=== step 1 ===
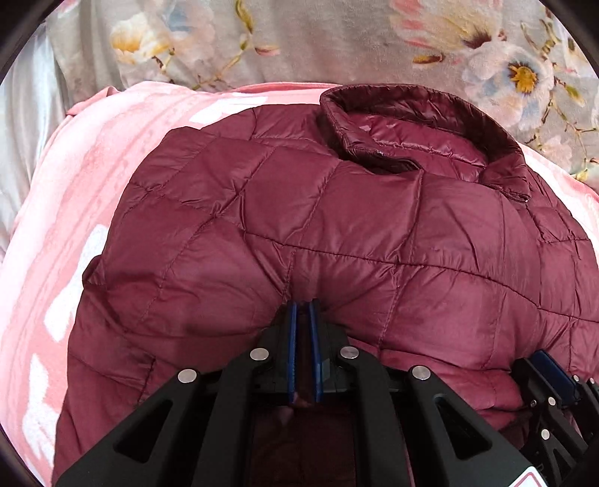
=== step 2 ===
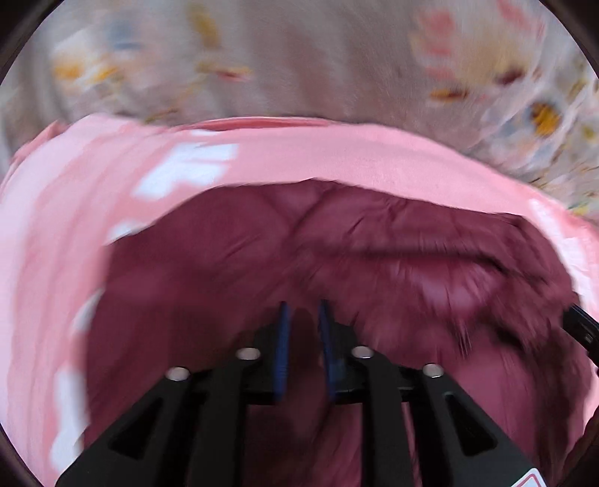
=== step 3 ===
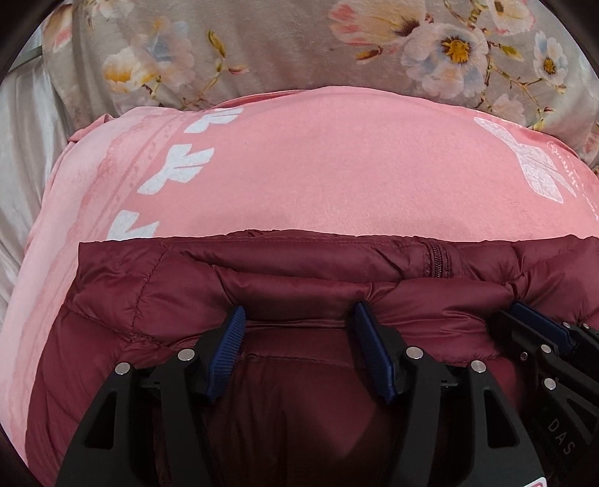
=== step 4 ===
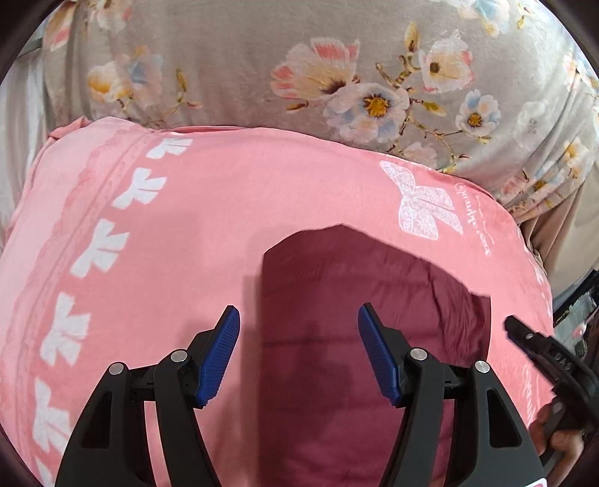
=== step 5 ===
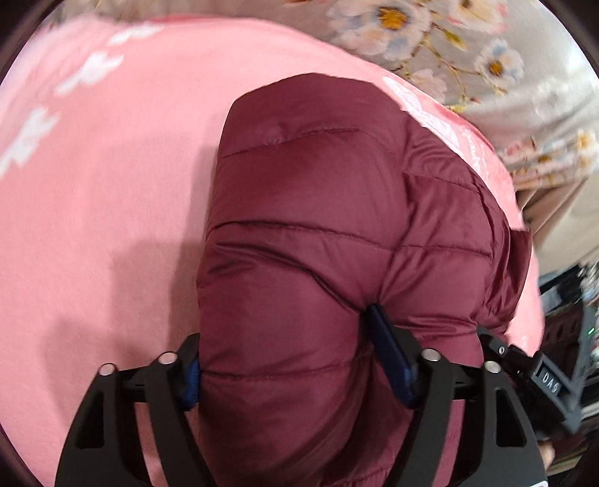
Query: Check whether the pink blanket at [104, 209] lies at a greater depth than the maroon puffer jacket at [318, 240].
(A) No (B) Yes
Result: (B) Yes
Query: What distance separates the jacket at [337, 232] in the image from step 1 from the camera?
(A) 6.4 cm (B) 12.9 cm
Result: (B) 12.9 cm
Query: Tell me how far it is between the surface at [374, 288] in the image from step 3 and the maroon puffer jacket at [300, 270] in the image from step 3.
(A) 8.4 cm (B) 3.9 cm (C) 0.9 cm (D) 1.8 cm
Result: (B) 3.9 cm
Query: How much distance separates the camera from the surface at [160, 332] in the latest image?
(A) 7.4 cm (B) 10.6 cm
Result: (B) 10.6 cm
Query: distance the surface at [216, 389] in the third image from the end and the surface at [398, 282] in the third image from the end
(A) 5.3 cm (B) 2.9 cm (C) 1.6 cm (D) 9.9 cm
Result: (D) 9.9 cm
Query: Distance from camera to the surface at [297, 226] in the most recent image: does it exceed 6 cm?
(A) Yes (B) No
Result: (A) Yes
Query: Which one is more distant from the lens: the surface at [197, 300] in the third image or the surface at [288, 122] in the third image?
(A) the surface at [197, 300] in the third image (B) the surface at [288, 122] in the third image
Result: (B) the surface at [288, 122] in the third image
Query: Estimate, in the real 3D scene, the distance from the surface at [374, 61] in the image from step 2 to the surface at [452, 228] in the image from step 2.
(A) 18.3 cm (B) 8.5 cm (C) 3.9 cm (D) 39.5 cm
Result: (A) 18.3 cm
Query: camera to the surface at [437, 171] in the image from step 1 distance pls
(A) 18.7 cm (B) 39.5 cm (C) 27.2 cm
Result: (A) 18.7 cm
